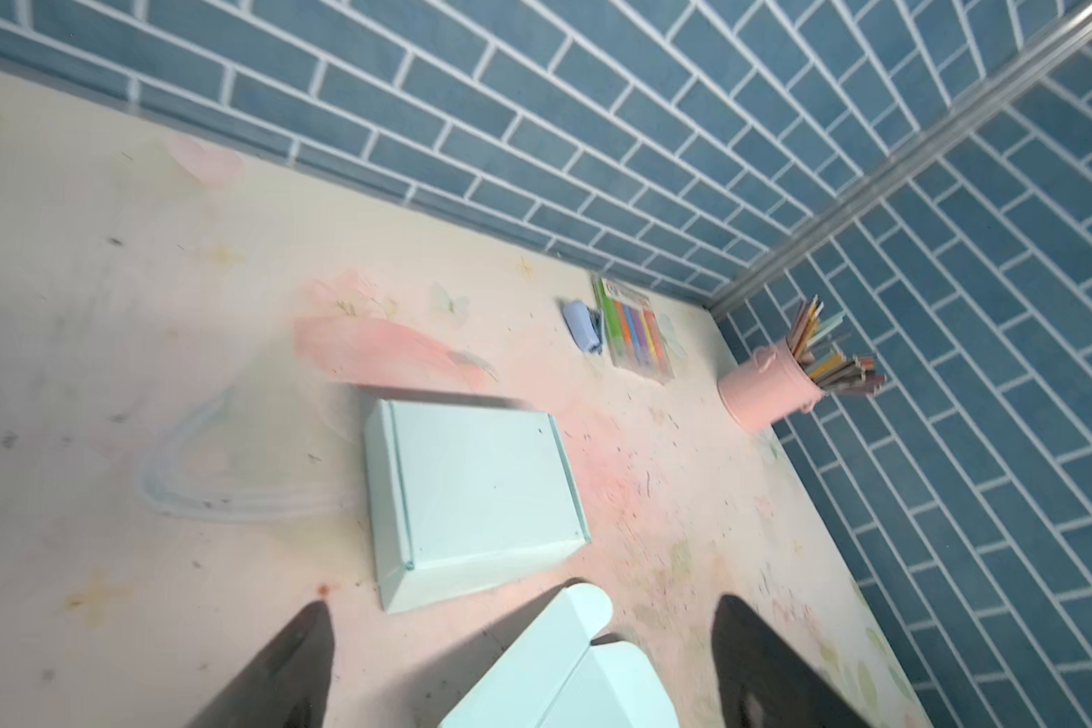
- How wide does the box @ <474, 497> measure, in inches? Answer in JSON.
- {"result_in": 6.2}
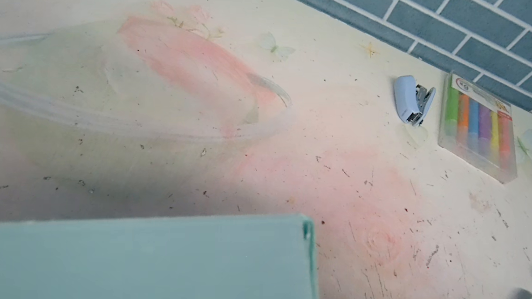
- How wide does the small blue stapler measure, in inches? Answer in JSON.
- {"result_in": 1.8}
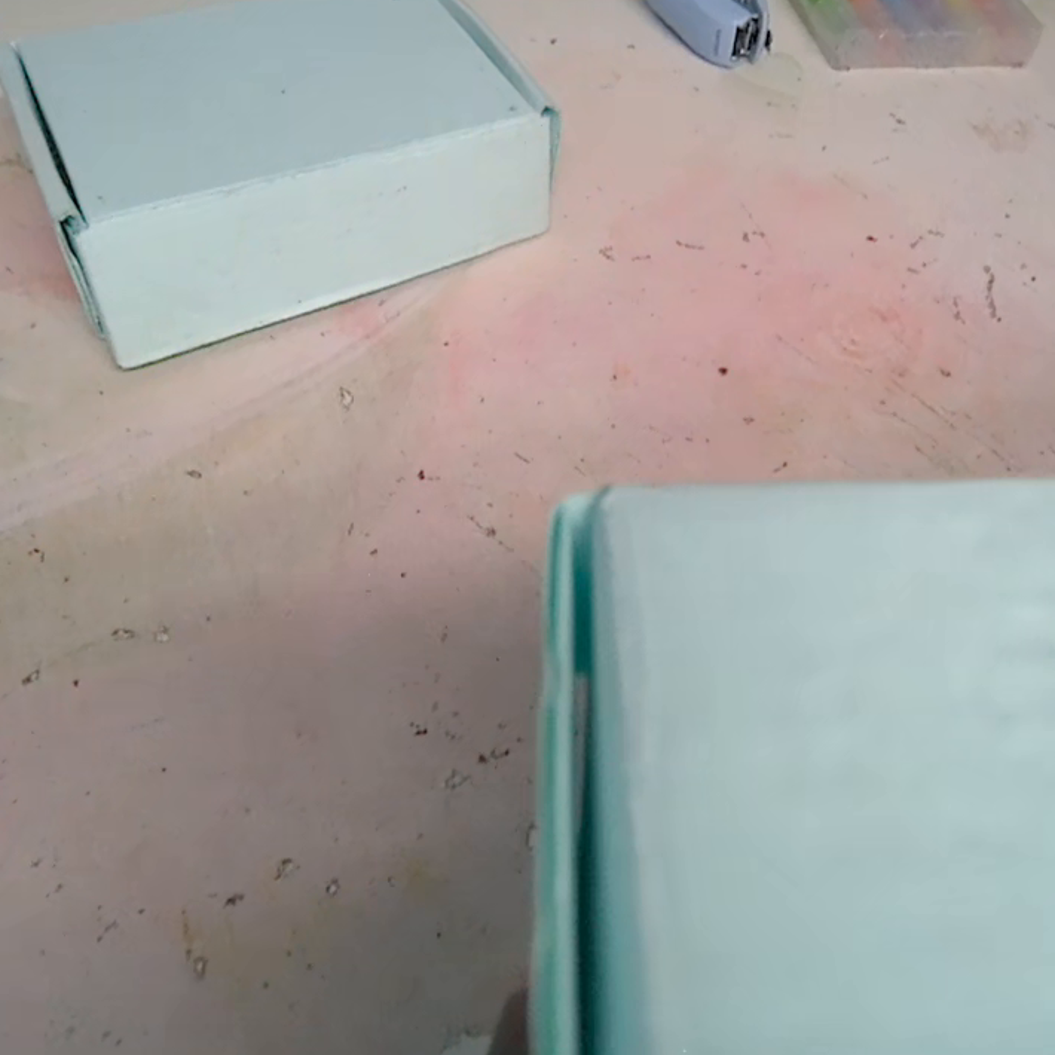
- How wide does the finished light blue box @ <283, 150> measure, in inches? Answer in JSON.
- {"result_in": 6.1}
